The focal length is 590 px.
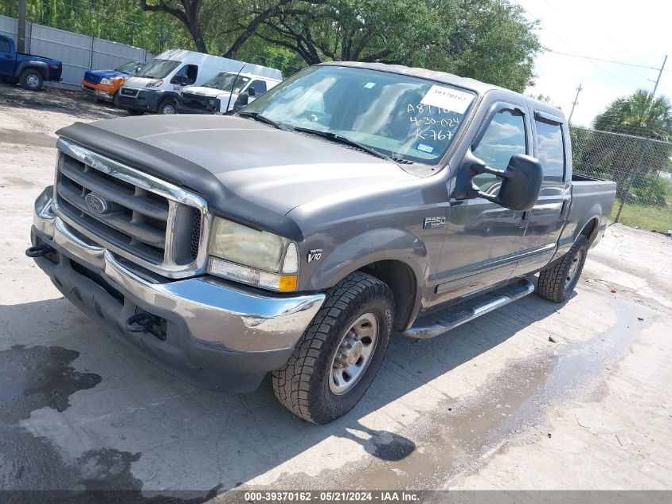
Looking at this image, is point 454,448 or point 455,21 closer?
point 454,448

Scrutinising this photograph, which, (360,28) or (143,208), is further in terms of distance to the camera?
(360,28)

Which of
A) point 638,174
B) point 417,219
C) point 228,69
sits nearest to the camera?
point 417,219

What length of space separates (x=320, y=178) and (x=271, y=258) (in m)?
0.57

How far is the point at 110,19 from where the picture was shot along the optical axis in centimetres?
2809

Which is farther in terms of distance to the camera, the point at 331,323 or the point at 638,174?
the point at 638,174

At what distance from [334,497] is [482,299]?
3.06 meters

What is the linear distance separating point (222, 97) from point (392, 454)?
13.3m

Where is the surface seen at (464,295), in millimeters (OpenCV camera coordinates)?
(944, 321, 4333)

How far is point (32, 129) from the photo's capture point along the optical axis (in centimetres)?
1122

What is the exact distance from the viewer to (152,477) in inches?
106

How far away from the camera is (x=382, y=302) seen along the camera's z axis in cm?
327

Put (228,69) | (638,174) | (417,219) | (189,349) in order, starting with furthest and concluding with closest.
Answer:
(228,69)
(638,174)
(417,219)
(189,349)

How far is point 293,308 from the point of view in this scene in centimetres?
268

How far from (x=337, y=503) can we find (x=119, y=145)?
205 centimetres

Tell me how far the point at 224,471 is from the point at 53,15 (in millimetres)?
33815

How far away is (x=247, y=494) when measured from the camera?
2.71m

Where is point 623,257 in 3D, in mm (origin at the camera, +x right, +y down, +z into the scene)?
(5007, 97, 10300)

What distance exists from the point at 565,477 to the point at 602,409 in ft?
3.79

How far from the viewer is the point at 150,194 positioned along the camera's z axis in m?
2.82

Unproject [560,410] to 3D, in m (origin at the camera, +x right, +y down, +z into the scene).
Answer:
(1.60, 1.13, 4.20)

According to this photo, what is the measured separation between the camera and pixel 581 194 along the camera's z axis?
19.1ft

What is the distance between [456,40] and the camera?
76.4 ft
